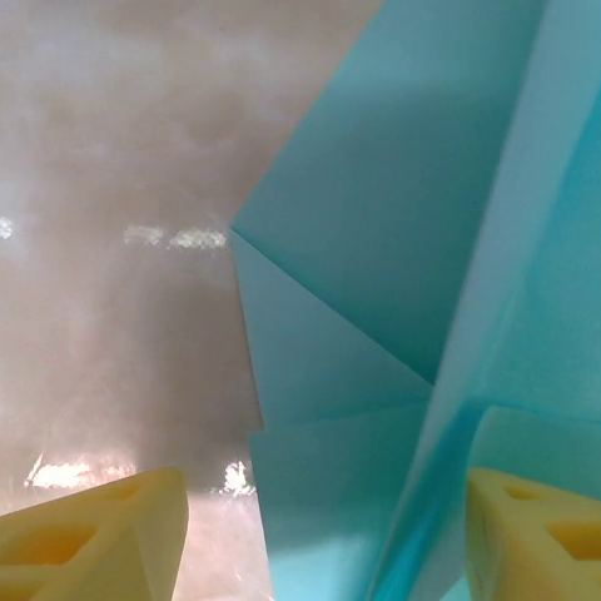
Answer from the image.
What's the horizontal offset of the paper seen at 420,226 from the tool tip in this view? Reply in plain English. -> The side-to-side move that centers the gripper on the paper seen at 420,226 is 2.0 cm to the right.
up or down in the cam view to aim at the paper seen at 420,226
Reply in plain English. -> To point right at the paper seen at 420,226, the image-frame shift for the gripper is up.
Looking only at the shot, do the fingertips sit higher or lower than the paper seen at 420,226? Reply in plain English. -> In the shot, the fingertips appear lower than the paper seen at 420,226.
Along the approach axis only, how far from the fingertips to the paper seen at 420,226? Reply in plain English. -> For the fingertips to be even with the paper seen at 420,226, the arm must advance 3.1 cm.
